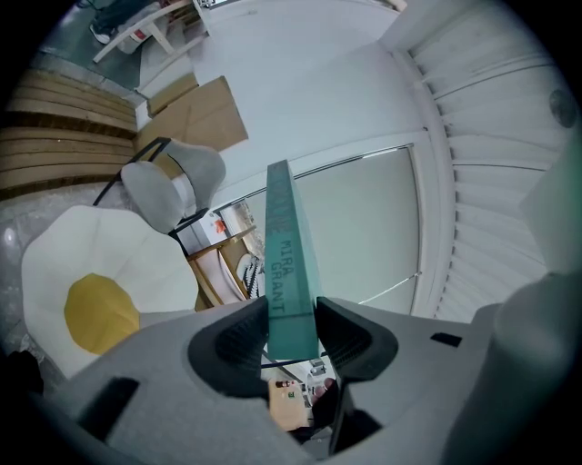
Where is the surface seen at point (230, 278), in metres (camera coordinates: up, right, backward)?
(-0.381, -0.503, -1.038)

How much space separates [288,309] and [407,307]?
9.684 feet

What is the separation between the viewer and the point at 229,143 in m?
0.83

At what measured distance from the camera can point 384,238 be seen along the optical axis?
1365mm

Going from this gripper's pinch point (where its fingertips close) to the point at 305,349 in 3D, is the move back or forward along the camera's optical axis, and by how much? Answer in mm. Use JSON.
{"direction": "back", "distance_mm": 38}

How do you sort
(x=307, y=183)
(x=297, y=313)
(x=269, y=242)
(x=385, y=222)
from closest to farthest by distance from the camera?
(x=297, y=313) < (x=269, y=242) < (x=307, y=183) < (x=385, y=222)

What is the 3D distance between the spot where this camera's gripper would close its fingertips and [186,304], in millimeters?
842

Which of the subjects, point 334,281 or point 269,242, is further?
point 334,281

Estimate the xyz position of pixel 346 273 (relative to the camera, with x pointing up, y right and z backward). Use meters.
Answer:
(-0.475, 0.608, -1.457)

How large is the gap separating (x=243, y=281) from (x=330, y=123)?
4.174 feet

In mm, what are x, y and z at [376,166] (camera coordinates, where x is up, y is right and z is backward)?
(639, 818, -1147)

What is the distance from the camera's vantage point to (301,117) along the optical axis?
0.83 m

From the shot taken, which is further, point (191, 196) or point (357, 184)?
point (357, 184)

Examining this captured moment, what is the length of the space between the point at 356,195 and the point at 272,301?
1346 mm

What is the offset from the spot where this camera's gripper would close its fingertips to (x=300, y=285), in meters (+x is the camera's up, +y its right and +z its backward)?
(0.015, -0.002, 0.015)

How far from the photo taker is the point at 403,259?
58.23 inches

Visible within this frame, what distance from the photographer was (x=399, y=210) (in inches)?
50.60

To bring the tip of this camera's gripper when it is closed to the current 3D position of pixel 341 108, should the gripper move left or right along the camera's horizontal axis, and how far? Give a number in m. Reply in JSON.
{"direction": "right", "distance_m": 0.374}

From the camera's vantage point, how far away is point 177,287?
1.900 feet

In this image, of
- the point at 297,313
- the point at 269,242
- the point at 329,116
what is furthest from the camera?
the point at 329,116

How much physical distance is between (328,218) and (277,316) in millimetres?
1244

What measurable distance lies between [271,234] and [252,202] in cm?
115.7

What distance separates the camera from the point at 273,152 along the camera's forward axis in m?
0.90

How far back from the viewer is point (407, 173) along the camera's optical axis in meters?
1.17

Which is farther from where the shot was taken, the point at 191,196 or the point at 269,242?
the point at 191,196

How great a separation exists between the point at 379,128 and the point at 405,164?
571 millimetres

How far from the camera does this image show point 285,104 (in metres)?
0.79
